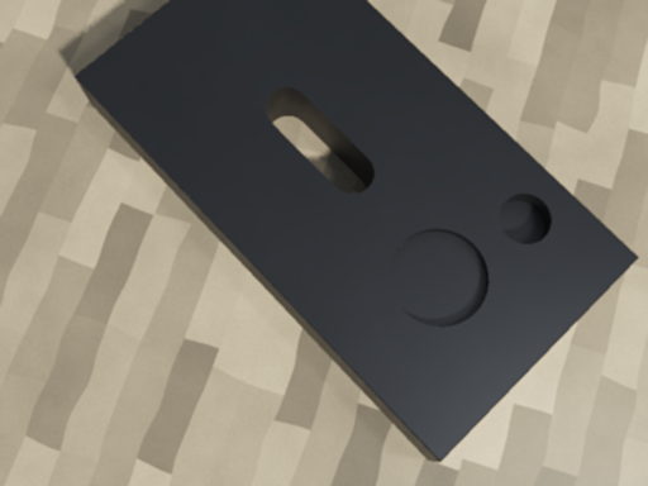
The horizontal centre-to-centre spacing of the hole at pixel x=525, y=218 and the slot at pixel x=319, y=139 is 84 millimeters.
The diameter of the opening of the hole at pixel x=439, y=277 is 37 millimeters.
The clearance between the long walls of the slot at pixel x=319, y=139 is 17 millimeters.
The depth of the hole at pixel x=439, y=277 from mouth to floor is 4 millimeters.
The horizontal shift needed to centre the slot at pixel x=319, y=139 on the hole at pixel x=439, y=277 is 69 millimeters.
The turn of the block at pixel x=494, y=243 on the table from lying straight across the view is 46°.
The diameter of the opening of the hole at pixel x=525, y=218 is 20 millimeters.
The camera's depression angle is 76°.
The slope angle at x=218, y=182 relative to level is 0°.
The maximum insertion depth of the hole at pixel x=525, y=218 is 9 millimeters.
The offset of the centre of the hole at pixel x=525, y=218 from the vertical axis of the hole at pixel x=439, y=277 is 41 millimeters.
